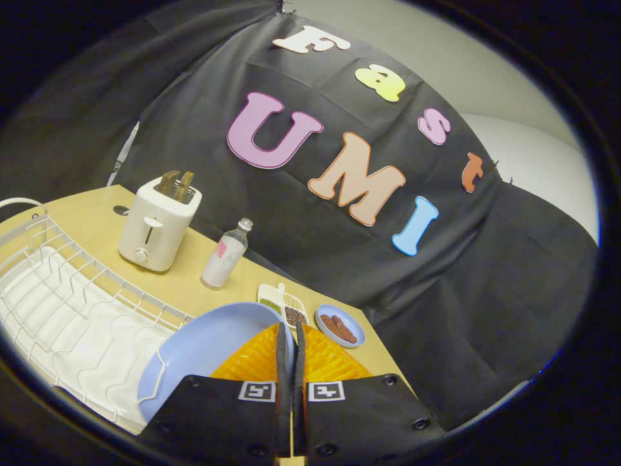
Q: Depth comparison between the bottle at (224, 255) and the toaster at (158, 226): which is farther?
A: The bottle
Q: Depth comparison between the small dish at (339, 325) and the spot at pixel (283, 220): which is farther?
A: The spot at pixel (283, 220)
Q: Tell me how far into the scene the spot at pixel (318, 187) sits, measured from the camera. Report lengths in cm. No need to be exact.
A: Approximately 74 cm
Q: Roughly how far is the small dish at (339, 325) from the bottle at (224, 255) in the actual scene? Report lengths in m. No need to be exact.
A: Approximately 0.40 m
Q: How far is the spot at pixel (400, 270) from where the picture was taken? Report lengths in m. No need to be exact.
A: Approximately 0.88 m
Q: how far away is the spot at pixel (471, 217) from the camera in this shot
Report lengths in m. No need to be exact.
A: Approximately 0.89 m
